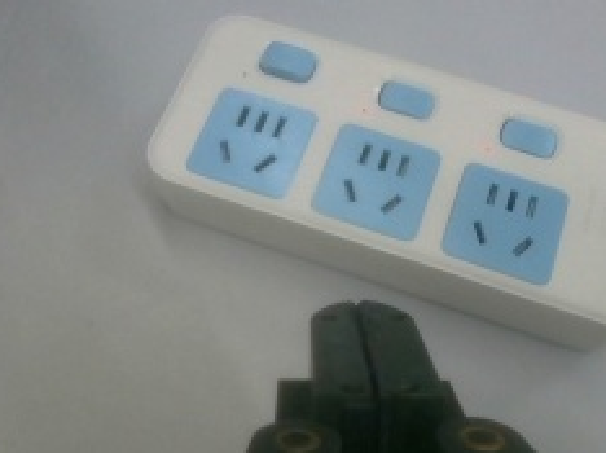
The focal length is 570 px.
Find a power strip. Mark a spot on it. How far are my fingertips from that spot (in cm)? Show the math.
Where the fingertips would meet: at (351, 343), depth: about 11.2 cm
Power strip: at (485, 200), depth: about 17.8 cm
Ahead = object depth - fingertip depth = 17.8 - 11.2 = 6.6 cm
Right of the fingertips: about 4.8 cm
Down from the fingertips: about -4.1 cm
Distance = sqrt(ahead^2 + right^2 + down^2) = sqrt(6.6^2 + 4.8^2 + (-4.1)^2) = 9.1 cm
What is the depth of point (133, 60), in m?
0.226
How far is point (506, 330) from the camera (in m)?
0.198
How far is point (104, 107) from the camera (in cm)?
21.9
